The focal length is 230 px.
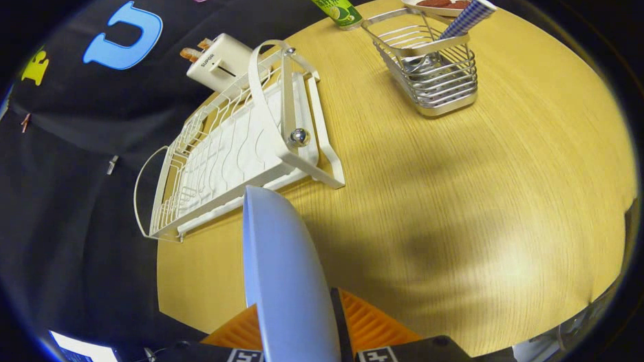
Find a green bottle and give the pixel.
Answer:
(331, 1)

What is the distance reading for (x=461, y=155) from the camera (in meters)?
0.183

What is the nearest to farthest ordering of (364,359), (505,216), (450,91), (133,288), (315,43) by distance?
(364,359) → (505,216) → (450,91) → (315,43) → (133,288)

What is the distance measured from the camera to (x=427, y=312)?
14.3cm

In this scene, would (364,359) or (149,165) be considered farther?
(149,165)

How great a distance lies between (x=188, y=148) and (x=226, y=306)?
48.6 cm

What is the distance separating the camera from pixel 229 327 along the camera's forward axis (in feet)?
0.261

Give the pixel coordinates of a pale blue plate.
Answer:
(287, 289)

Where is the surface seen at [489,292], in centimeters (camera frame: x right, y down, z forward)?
(13.6, 9.6, 12.0)

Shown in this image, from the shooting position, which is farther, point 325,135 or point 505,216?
point 325,135

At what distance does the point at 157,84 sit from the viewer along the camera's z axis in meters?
0.612

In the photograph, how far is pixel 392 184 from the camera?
0.216 meters

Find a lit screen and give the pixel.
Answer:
(90, 361)

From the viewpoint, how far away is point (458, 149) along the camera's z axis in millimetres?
187

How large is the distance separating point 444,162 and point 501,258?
0.372ft

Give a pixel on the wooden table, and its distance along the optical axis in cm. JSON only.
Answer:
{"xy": [486, 186], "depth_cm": 15.8}

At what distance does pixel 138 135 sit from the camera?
0.791 metres

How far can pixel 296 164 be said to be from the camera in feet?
0.603

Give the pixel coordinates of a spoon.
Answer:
(459, 24)

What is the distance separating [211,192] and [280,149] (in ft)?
0.945

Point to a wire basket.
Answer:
(435, 69)

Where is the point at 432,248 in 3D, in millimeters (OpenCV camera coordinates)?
(95, 64, 168)

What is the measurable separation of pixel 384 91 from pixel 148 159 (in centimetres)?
102.3
